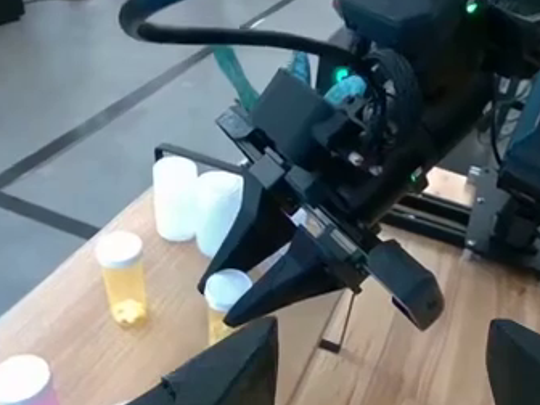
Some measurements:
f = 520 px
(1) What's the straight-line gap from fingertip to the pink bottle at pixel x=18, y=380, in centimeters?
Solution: Distance is 21 cm.
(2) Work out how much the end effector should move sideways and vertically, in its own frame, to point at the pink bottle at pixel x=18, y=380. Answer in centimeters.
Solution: To center the pink bottle at pixel x=18, y=380 on the tool axis, the gripper moves 16 cm to the left and 8 cm down.
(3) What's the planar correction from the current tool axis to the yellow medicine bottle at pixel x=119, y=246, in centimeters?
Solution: Aligning the claw with the yellow medicine bottle at pixel x=119, y=246 in the tool frame takes 15 cm to the left and 5 cm down.
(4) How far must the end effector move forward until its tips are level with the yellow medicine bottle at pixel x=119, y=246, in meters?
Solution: The yellow medicine bottle at pixel x=119, y=246 is 0.21 m ahead.
